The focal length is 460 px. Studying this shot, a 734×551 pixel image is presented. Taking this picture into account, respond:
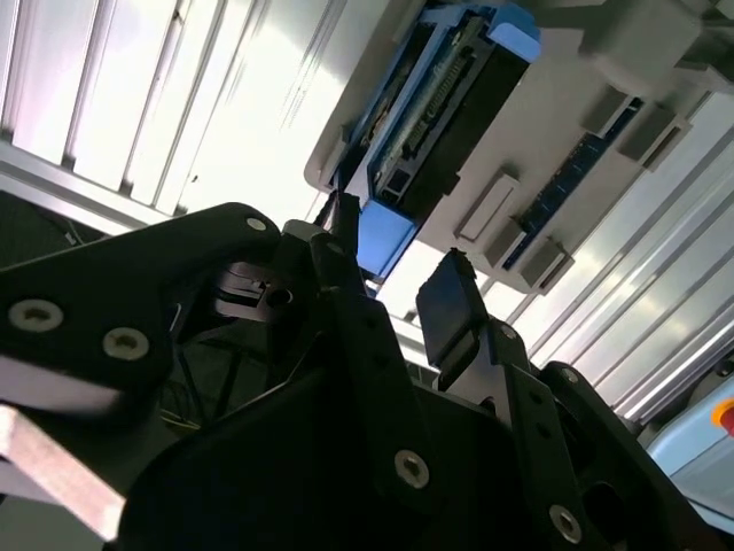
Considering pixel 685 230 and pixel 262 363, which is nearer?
pixel 685 230

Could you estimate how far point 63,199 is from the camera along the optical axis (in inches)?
12.81

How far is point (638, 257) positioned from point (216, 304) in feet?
1.211

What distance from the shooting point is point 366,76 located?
0.290 meters

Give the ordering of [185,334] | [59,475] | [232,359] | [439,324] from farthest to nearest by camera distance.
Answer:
[232,359] → [439,324] → [185,334] → [59,475]

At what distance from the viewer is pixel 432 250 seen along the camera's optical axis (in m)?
0.357

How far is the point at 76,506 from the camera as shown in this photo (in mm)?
61

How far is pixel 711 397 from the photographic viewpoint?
396 mm

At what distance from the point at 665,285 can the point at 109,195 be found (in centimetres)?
44.6

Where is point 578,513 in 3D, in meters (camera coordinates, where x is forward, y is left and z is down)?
(0.070, -0.033, 0.037)

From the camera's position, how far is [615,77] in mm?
162

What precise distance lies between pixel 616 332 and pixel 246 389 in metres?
1.213

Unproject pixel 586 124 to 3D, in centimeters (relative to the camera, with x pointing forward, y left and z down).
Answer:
(30.1, -14.8, -9.9)

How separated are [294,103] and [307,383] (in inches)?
10.20

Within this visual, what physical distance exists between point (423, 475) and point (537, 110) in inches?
11.48

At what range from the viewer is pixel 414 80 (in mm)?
182

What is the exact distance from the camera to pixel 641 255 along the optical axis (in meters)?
0.366

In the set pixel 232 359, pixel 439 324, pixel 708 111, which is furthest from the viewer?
pixel 232 359

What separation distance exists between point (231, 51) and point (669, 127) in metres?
0.281

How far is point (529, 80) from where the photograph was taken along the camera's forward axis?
290 mm

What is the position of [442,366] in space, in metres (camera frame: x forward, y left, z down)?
(0.129, -0.022, 0.026)

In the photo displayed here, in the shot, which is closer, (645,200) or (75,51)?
(75,51)
